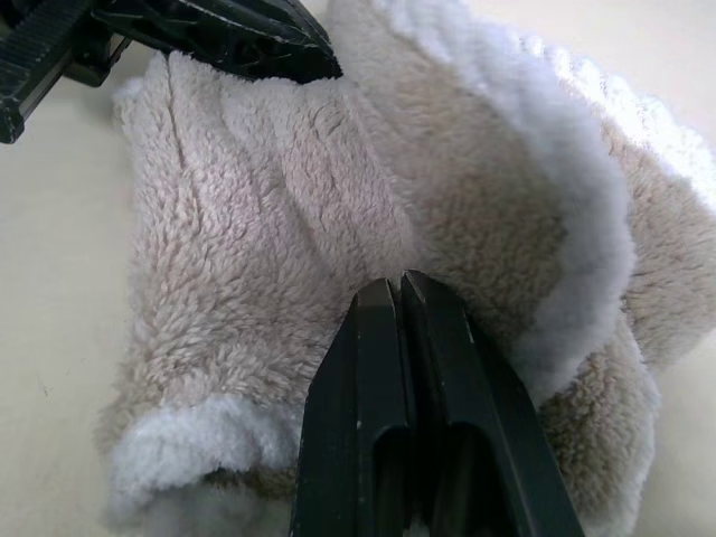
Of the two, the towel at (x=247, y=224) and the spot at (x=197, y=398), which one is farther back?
the towel at (x=247, y=224)
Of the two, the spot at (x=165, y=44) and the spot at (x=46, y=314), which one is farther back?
the spot at (x=165, y=44)
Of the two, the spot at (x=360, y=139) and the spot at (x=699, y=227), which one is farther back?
the spot at (x=360, y=139)
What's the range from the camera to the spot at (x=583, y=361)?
0.068 metres
